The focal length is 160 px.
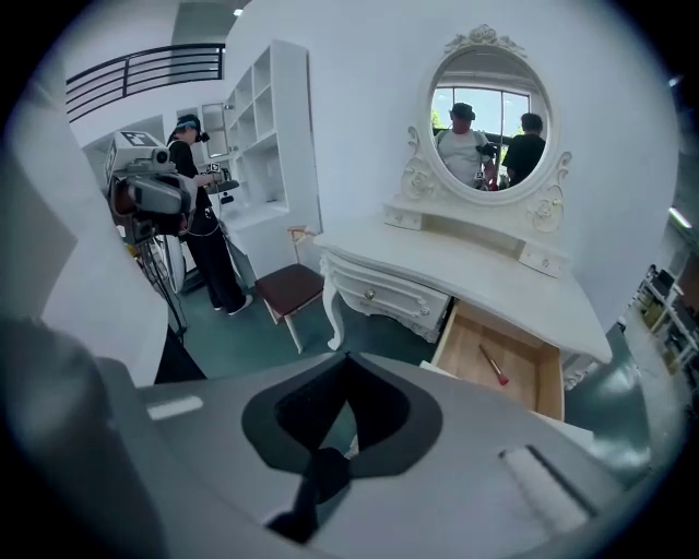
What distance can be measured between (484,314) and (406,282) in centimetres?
22.4

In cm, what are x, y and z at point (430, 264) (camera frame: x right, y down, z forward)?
(20.9, -3.0, 40.4)

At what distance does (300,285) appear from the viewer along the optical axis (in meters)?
0.895

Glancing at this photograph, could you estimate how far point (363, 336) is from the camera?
106.0 centimetres

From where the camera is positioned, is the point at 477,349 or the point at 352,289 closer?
the point at 477,349

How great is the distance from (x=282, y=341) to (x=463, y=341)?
106.0 cm

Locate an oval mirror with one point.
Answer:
(488, 109)

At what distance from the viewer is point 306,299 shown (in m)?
0.816

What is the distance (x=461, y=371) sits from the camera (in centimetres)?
29.2

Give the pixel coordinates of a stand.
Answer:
(160, 275)

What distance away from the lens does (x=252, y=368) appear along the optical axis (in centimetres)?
88.3

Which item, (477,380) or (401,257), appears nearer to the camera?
(477,380)

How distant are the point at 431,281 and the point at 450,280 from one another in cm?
4.5

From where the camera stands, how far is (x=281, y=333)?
1.085 metres

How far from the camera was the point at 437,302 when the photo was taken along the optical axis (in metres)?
0.368

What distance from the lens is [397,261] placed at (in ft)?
1.397

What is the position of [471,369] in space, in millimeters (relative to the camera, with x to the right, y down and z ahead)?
(268, 208, 290)

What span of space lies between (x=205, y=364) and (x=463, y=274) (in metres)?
1.531

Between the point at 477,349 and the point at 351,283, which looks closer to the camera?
the point at 477,349
